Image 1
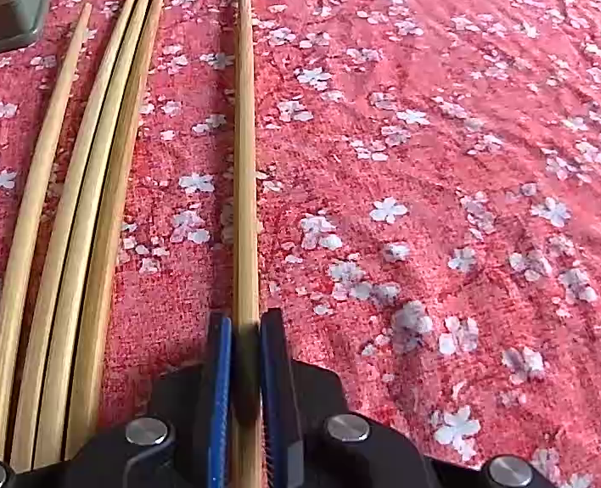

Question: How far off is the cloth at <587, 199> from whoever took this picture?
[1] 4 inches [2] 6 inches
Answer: [2] 6 inches

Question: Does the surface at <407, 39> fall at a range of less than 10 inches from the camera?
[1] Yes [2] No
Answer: [1] Yes

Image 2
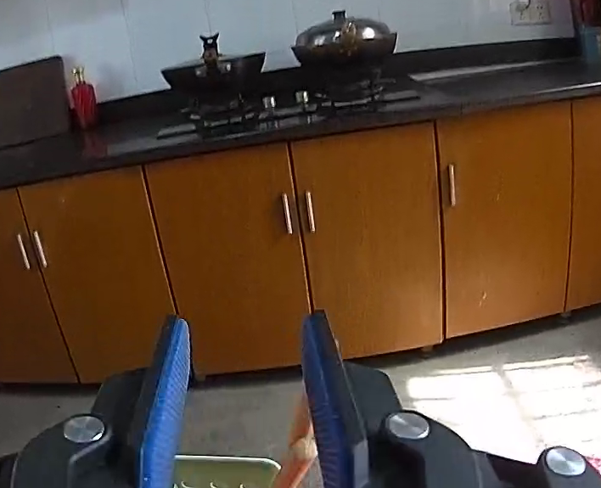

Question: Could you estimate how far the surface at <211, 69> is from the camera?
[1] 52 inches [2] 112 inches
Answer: [1] 52 inches

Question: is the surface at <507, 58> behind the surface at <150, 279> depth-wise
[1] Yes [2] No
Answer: [1] Yes

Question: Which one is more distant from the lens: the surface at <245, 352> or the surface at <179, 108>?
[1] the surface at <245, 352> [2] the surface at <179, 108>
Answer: [2] the surface at <179, 108>

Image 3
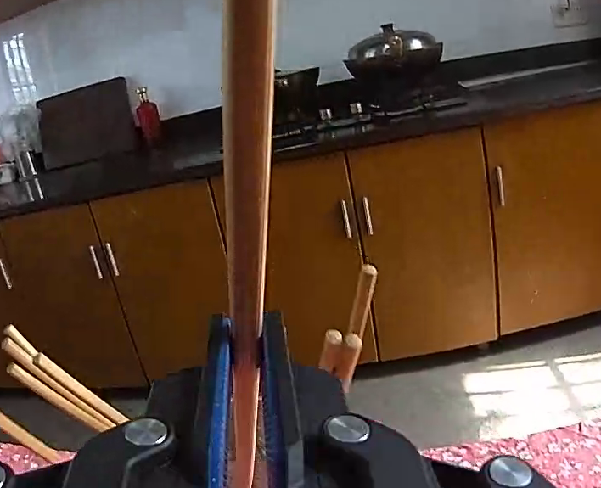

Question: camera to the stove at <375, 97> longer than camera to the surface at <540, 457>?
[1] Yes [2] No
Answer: [1] Yes

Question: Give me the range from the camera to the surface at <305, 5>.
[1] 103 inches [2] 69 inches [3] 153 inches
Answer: [2] 69 inches

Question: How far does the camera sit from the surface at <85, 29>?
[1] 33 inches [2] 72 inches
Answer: [2] 72 inches

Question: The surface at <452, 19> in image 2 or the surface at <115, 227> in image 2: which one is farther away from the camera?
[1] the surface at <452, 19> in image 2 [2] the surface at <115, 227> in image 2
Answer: [1] the surface at <452, 19> in image 2

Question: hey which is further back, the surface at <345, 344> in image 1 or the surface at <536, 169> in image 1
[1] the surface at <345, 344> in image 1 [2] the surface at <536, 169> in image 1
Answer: [2] the surface at <536, 169> in image 1

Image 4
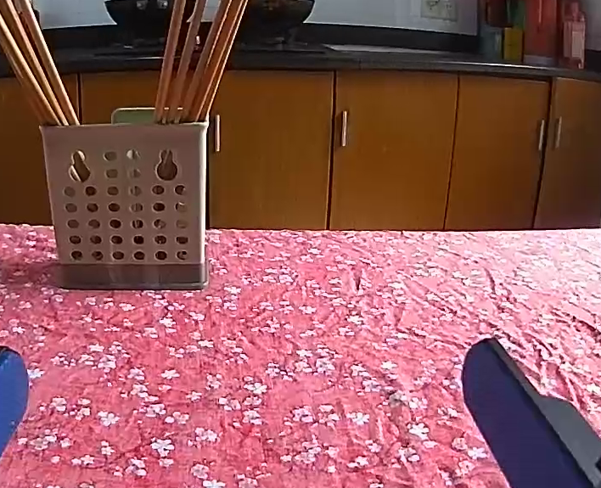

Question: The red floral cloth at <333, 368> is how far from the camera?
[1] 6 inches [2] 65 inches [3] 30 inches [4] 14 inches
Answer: [4] 14 inches

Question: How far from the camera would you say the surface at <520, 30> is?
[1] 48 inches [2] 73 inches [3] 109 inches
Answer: [2] 73 inches

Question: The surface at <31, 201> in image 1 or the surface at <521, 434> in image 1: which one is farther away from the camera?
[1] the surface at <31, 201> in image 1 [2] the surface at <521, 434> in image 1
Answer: [1] the surface at <31, 201> in image 1

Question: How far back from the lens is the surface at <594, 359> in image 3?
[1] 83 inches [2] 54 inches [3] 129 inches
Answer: [2] 54 inches

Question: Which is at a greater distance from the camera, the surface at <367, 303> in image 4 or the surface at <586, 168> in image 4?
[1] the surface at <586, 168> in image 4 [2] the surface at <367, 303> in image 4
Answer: [1] the surface at <586, 168> in image 4

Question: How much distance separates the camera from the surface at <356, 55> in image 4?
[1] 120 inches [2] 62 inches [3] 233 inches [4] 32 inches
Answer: [2] 62 inches

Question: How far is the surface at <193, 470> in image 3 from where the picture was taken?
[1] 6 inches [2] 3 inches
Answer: [2] 3 inches

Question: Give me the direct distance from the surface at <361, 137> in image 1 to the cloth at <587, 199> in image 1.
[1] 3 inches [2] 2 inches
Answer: [1] 3 inches

